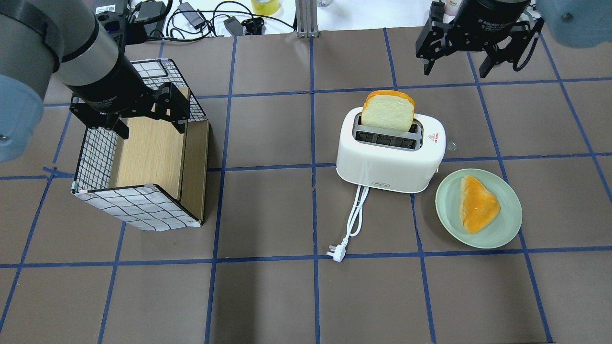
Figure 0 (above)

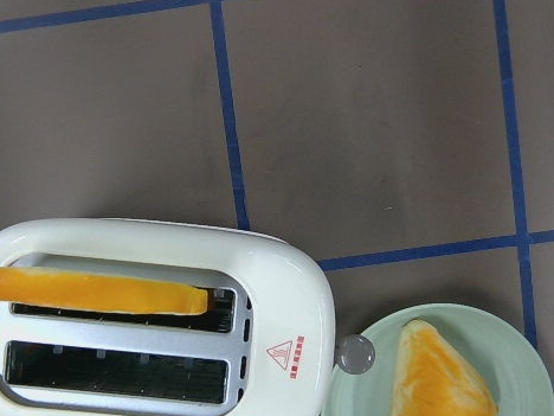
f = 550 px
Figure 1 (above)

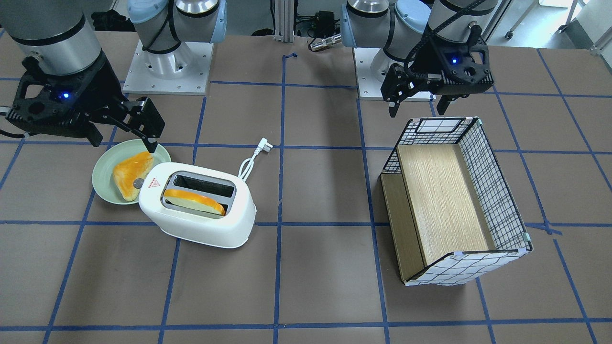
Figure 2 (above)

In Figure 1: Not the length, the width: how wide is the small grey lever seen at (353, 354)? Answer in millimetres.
23 mm.

